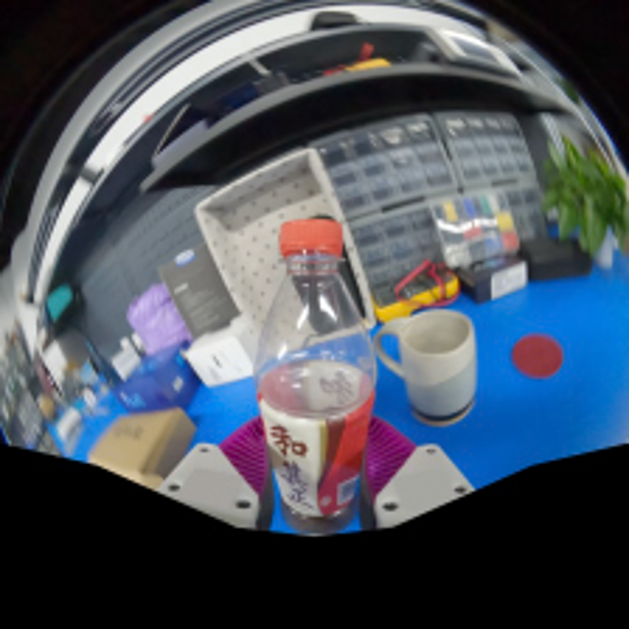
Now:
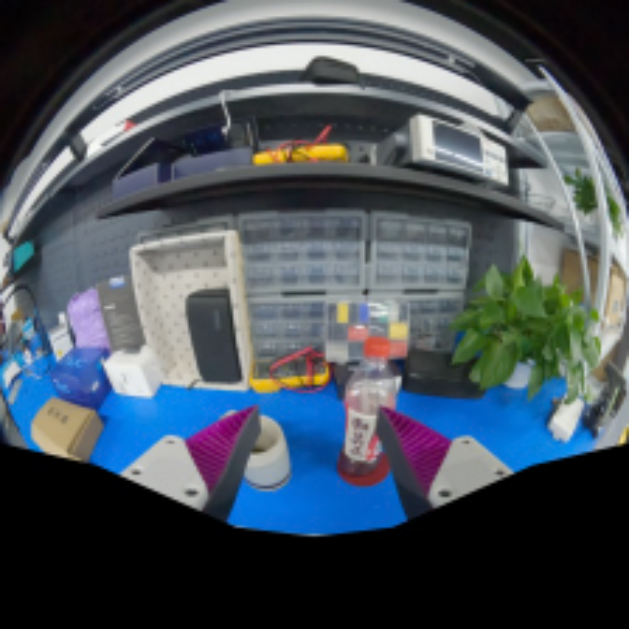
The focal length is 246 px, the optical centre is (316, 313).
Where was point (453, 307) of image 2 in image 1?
[534, 196]
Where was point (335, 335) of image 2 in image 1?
[451, 237]
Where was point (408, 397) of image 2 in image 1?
[535, 286]
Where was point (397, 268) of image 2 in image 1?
[477, 162]
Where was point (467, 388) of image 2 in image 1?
[579, 262]
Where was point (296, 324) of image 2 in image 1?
[403, 241]
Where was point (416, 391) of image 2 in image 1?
[541, 278]
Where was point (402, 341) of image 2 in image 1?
[511, 230]
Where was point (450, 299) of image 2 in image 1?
[530, 187]
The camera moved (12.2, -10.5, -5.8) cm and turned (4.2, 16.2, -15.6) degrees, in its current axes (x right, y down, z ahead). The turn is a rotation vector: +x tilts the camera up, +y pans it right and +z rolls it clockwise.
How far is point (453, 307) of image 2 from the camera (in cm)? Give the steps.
Match in image 1: (534, 196)
Lens distortion: too large to triangulate
Depth by eye ≈ 58.1 cm
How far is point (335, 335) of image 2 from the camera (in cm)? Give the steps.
Match in image 1: (451, 237)
Lens distortion: too large to triangulate
Depth by eye ≈ 53.4 cm
